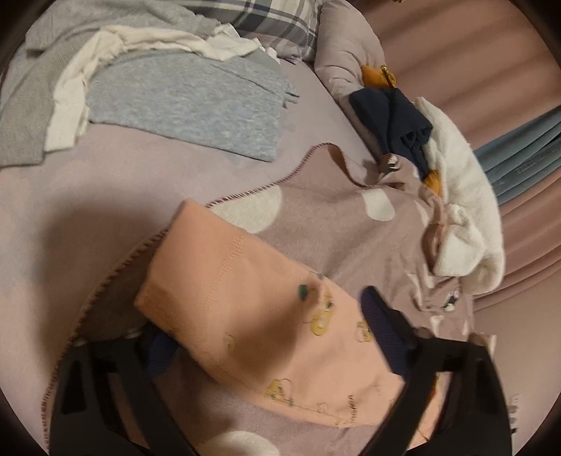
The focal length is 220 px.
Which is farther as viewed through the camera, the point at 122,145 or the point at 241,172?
the point at 241,172

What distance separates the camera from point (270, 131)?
0.616 ft

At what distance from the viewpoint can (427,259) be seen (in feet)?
1.426

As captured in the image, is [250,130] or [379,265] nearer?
[250,130]

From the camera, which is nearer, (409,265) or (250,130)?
(250,130)

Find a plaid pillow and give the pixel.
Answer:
(274,21)

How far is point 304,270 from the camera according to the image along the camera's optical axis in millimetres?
151

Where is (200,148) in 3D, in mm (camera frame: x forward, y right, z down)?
(146, -61, -61)

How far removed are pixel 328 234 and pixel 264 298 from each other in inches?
3.93

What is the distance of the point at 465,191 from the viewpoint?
37.7 cm

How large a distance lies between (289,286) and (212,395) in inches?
3.37

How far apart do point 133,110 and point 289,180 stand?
0.151 m

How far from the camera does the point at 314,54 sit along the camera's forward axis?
1.266ft

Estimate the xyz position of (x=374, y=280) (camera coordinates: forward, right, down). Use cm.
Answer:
(22.9, 10.8, 5.9)

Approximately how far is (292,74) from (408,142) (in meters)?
0.282

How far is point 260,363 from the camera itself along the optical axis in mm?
110

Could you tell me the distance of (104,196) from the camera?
0.089 metres

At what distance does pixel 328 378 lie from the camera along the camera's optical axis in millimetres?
139
